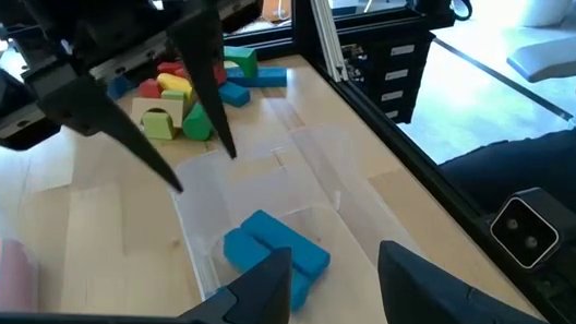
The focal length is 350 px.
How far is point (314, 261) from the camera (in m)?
0.266
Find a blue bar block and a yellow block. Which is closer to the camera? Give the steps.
Blue bar block: pixel (246, 252), depth ≈ 26.7 cm
Yellow block: pixel (175, 83), depth ≈ 44.0 cm
Compare the depths: 26.7 < 44.0
Closer: blue bar block
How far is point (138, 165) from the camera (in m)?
0.379
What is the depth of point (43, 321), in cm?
3.5
